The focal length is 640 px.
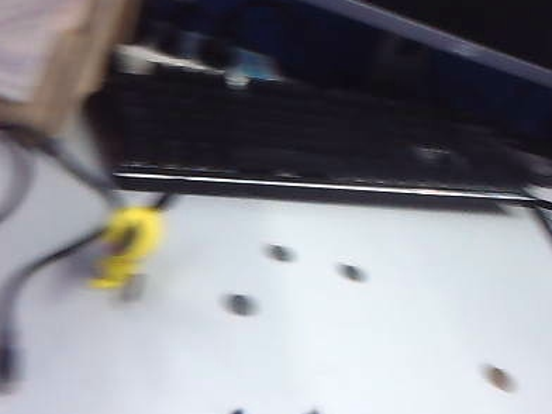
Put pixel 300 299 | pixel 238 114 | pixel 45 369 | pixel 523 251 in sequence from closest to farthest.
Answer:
pixel 45 369 < pixel 300 299 < pixel 238 114 < pixel 523 251

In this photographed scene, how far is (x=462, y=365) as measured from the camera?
43.1 cm

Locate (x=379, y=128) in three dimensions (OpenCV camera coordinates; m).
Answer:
(0.099, -0.075, 0.604)

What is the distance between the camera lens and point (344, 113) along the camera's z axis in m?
0.600

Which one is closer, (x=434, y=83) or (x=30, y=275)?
(x=30, y=275)

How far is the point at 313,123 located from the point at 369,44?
17.1 cm

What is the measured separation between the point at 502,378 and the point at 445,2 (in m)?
0.328

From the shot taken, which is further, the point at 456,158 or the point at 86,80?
the point at 456,158

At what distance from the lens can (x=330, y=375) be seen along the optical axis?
0.380m

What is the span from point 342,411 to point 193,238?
0.497ft

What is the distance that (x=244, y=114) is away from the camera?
53.1 cm

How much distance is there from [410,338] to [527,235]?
0.266 metres

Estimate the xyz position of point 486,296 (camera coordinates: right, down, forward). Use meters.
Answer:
(0.171, 0.073, 0.512)

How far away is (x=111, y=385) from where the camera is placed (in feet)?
1.066

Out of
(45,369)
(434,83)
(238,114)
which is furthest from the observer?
(434,83)

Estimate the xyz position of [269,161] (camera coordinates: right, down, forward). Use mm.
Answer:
(-5, -36, 497)

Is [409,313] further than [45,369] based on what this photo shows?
Yes

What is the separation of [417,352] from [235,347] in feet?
0.420

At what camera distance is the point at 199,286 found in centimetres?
40.2

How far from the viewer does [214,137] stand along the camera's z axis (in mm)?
490

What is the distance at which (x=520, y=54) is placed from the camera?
0.610m

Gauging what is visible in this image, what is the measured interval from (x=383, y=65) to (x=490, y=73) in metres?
0.151

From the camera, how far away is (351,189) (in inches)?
21.03
